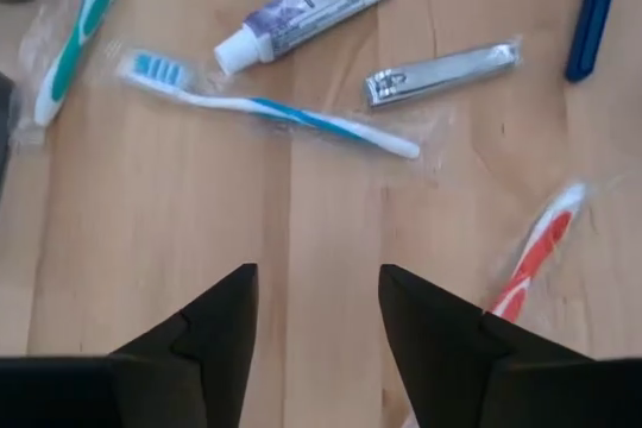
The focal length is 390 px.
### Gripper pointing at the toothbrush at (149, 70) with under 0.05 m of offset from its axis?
no

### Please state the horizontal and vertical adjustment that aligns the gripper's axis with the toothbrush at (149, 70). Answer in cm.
left 8.4; up 5.9

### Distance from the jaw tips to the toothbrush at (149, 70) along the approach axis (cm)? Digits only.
12.3

